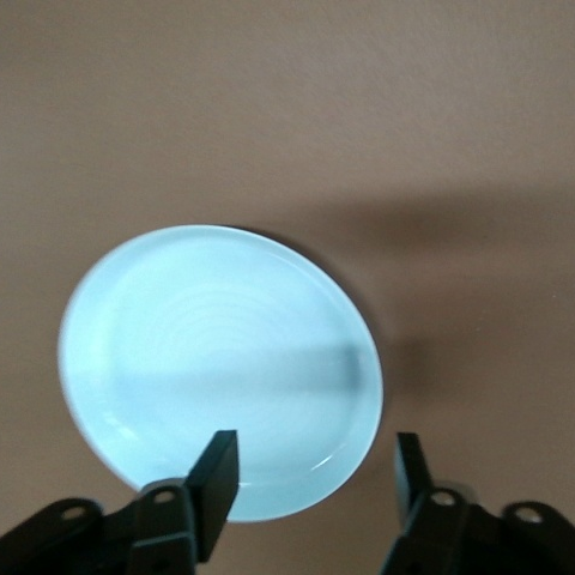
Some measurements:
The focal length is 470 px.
how much up/down does the arm need to go, in the tool frame, to face the plate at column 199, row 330 straight on
Tell me briefly.
Answer:
Looks like 23 millimetres up.
i need the depth for the plate
Tell me briefly.
Answer:
Roughly 272 millimetres.
Checking alignment with the plate: does the arm go left or right? Tell me briefly.
Answer:
Left, I think.
